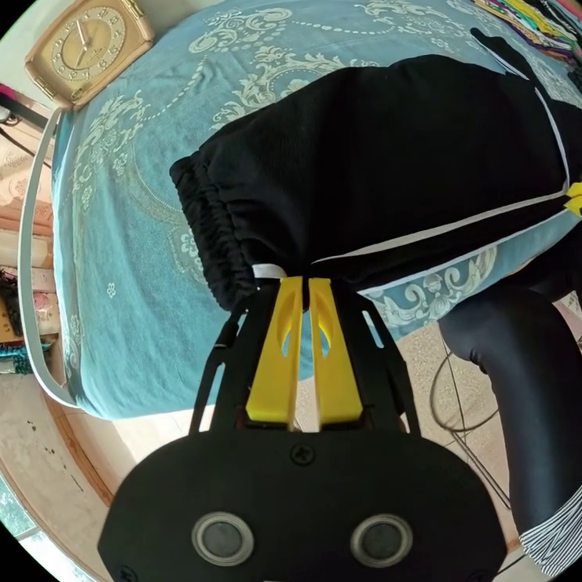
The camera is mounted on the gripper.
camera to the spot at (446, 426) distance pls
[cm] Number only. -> 91.2
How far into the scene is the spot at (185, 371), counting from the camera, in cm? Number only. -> 34.3
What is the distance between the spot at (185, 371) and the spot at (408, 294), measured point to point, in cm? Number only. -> 37.0
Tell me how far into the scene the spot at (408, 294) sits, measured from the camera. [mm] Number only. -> 267
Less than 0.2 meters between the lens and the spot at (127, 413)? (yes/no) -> No.
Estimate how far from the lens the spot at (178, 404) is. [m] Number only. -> 0.362
